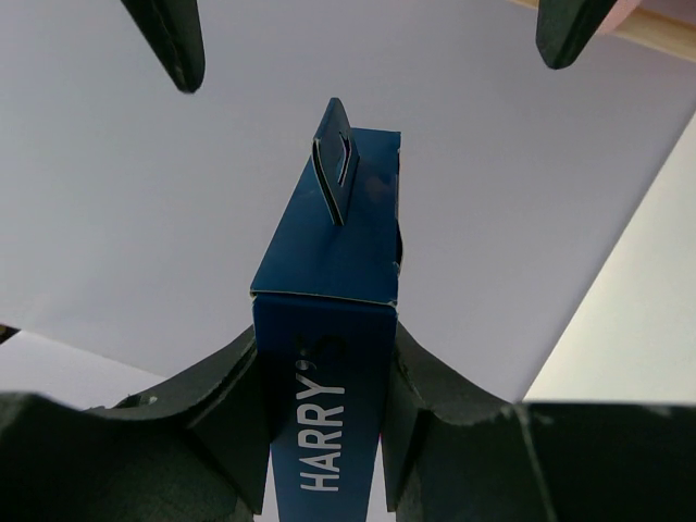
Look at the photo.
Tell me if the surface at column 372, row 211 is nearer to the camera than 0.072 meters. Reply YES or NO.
NO
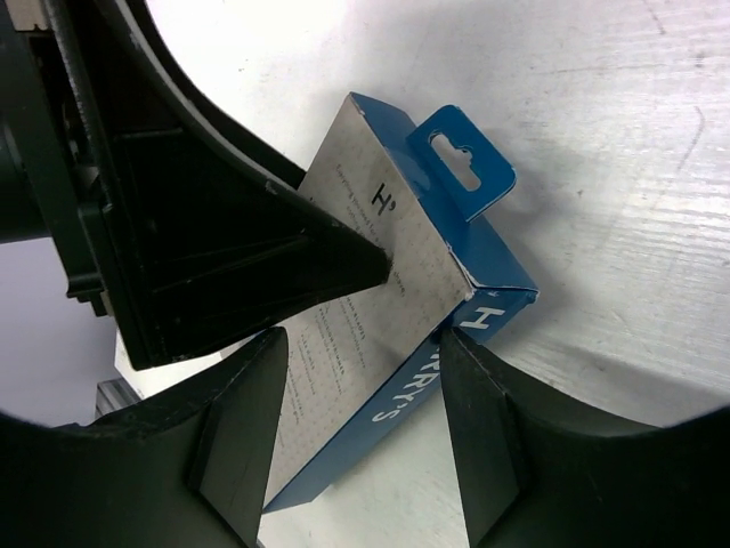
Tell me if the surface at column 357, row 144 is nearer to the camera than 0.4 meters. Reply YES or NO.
YES
